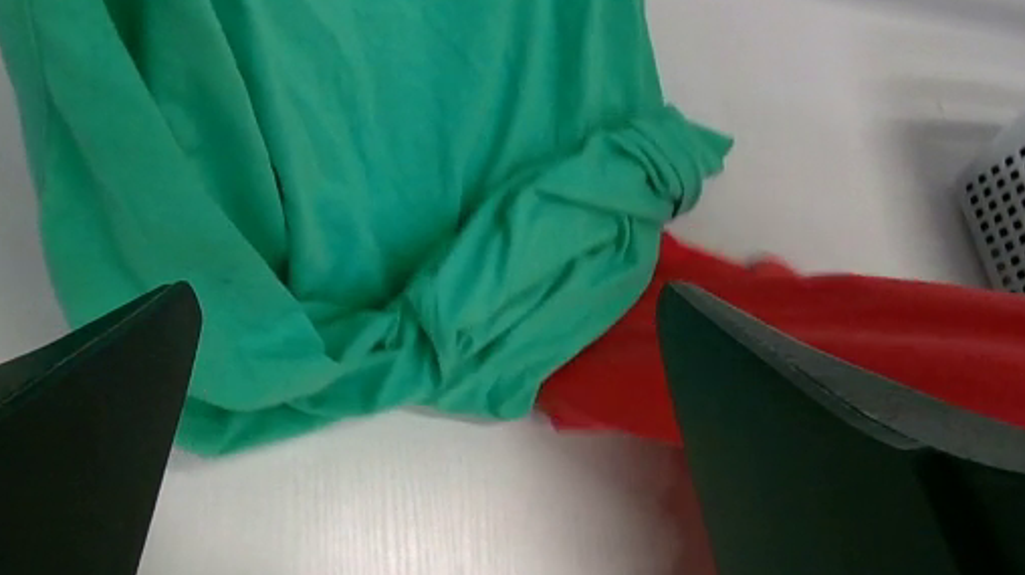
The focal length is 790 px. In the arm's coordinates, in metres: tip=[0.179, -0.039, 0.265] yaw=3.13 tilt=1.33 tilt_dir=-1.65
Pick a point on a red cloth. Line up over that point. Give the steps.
Red cloth: pixel (987, 352)
Where the gripper would land: (288, 466)
Error right in the image ≈ 0.249 m
Error up in the image ≈ 0.031 m
Image right, in the arm's axes = (cos(yaw), sin(yaw)) = (cos(3.13), sin(3.13)) = (-1.000, 0.012)
Image up, in the arm's axes = (-sin(yaw), cos(yaw)) = (-0.012, -1.000)
Move = error right * image right + error up * image up = 0.249 * (-1.000, 0.012) + 0.031 * (-0.012, -1.000) = (-0.249, -0.028) m
Goal = tip + move = (0.179, -0.039) + (-0.249, -0.028) = (-0.070, -0.067) m
Distance to move = sqrt((-0.249)^2 + (-0.028)^2) = 0.251 m
Already lined up (within 0.02 m)? 0.251 >= 0.02, so no
